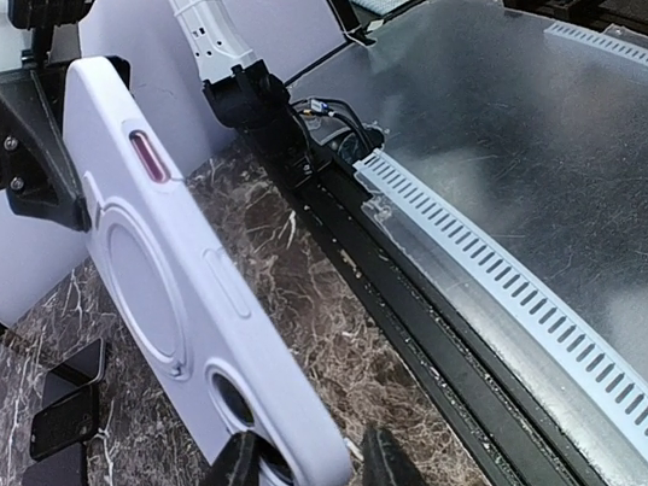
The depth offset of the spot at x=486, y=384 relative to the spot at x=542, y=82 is -161 mm.
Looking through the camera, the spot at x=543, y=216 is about 337 mm away.
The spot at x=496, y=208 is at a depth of 367 mm.
